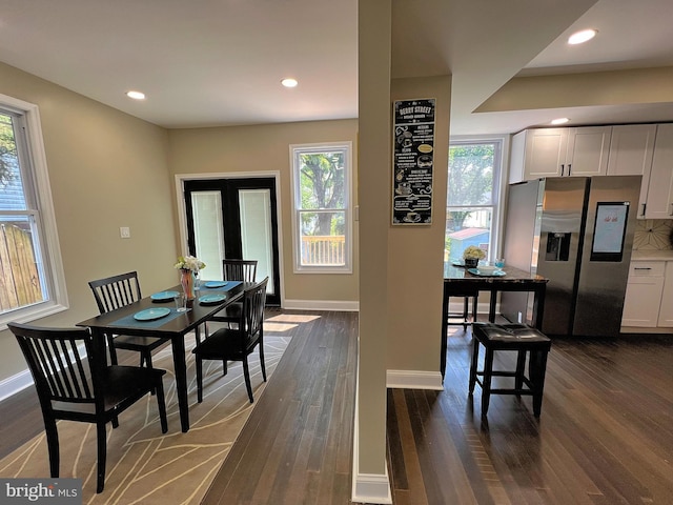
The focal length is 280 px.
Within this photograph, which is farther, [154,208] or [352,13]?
[154,208]

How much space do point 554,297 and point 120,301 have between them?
463 centimetres

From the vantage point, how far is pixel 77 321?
2.97 meters

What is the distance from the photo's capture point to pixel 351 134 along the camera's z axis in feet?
12.8

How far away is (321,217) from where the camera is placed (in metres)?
4.17

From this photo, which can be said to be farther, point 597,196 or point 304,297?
point 304,297

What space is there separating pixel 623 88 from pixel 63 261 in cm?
562

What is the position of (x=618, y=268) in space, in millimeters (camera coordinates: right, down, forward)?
(3148, 182, 3133)

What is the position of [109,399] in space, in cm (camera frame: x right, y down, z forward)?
(-125, 81, 155)

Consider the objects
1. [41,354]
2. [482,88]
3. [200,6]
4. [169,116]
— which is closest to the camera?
[41,354]

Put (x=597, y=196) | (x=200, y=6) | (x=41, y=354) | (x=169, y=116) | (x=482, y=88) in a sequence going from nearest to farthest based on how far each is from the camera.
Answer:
(x=41, y=354), (x=200, y=6), (x=482, y=88), (x=597, y=196), (x=169, y=116)

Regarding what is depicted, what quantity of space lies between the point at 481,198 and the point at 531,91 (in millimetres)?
1413

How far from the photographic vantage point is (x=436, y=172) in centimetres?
215

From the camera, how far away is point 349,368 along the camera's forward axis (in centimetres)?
267

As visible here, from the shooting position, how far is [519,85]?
2.74 meters

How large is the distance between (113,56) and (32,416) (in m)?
2.85

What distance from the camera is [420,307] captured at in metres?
2.28

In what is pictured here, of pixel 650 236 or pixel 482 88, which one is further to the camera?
pixel 650 236

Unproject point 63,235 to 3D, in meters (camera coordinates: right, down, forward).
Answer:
(-2.74, -0.17, 2.82)

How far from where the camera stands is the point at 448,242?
13.2 feet

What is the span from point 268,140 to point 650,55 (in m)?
4.00

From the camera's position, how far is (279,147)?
4.05 metres

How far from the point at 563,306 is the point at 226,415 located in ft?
12.0
